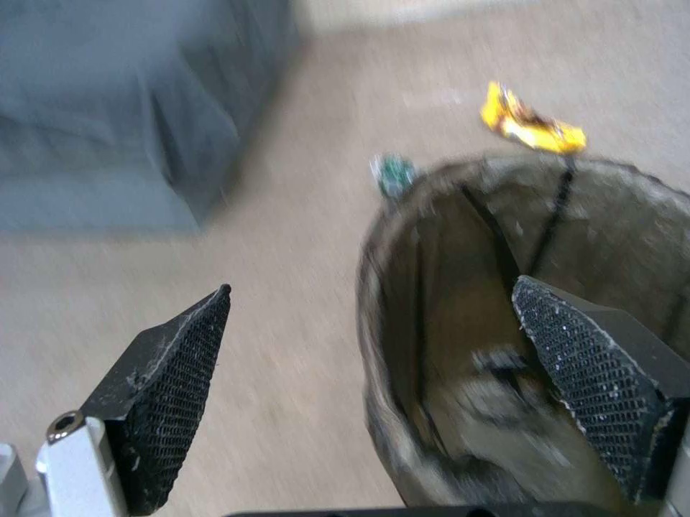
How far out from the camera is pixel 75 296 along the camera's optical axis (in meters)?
0.736

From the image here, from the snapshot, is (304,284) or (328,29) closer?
(304,284)

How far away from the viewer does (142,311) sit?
2.230 feet

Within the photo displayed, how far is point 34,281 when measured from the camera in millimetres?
786

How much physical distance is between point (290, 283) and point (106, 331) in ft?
1.198

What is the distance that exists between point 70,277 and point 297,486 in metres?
0.656

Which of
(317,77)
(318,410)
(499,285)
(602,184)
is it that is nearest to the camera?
(602,184)

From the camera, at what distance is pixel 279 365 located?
0.571 meters

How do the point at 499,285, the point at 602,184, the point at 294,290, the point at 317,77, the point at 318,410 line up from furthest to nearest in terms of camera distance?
the point at 317,77, the point at 294,290, the point at 318,410, the point at 499,285, the point at 602,184

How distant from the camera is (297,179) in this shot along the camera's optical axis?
0.821 m

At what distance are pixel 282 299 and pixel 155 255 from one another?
1.085ft

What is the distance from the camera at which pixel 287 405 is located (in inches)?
20.92

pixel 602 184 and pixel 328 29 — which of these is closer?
pixel 602 184

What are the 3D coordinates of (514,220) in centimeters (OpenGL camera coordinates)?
(17.1, 3.2, -34.9)

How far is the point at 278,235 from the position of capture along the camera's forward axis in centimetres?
73.1

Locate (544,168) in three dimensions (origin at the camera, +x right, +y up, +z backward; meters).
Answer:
(0.181, 0.064, -0.315)

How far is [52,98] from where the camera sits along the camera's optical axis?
0.541 metres

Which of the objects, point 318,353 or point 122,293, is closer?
point 318,353

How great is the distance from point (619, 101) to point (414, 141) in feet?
1.477

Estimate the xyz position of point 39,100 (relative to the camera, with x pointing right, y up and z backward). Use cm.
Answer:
(-47.6, 18.9, -54.2)

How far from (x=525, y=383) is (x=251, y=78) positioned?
75.8 centimetres

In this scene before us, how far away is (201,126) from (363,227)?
34.3 centimetres

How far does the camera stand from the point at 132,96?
59.4 centimetres
